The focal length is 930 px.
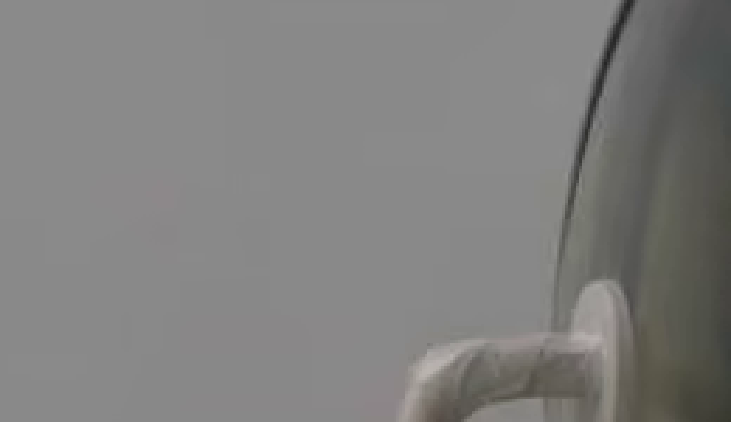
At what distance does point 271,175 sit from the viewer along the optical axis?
2.065 ft

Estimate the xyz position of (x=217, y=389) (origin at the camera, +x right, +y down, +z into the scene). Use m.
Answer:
(-0.091, 0.109, 0.560)

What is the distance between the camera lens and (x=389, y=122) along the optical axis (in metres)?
0.65

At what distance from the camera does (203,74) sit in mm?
667

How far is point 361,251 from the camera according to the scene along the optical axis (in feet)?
1.99

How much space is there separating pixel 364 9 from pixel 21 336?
331mm

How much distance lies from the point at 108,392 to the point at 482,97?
1.052 feet

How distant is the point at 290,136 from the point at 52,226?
16.8cm

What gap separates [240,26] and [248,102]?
0.07m

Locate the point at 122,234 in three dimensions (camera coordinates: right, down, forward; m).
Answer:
(-0.158, 0.017, 0.606)

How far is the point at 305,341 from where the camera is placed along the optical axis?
57.5cm

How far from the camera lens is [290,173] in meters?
0.63

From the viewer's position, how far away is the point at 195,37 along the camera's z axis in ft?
2.23

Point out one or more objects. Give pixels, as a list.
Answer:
- glass [698,347]
- handle [476,375]

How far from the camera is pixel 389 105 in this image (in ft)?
2.16
